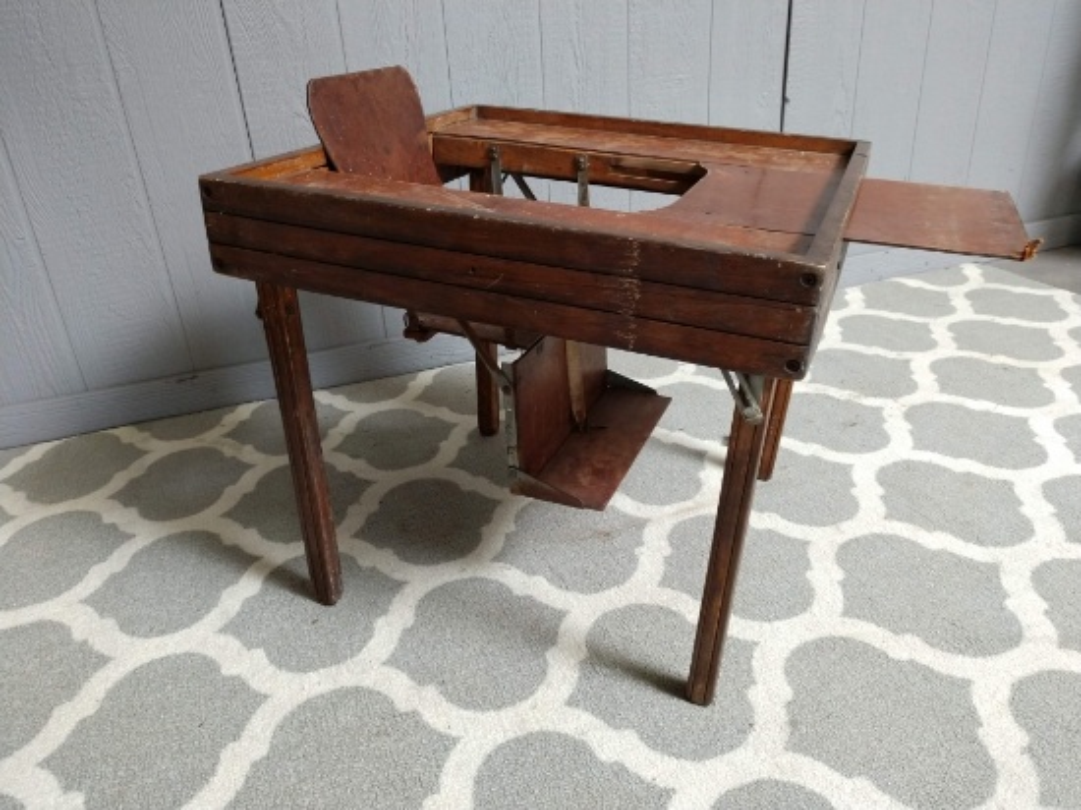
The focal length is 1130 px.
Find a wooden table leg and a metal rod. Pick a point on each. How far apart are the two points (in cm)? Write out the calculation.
Wooden table leg: pixel (726, 549), depth ~ 132.0 cm
Metal rod: pixel (484, 354), depth ~ 145.9 cm
Offset across the image ~ 37.3 cm
Depth offset = 145.9 - 132.0 = 13.9 cm
Total distance = sqrt(offset across the image**2 + depth offset**2) = sqrt(37.3**2 + 13.9**2) = 39.8 cm
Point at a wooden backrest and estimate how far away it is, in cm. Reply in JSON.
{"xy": [372, 124], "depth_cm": 152.5}
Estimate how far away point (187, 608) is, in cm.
158.3
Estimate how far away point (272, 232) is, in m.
1.315
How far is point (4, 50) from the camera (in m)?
1.816
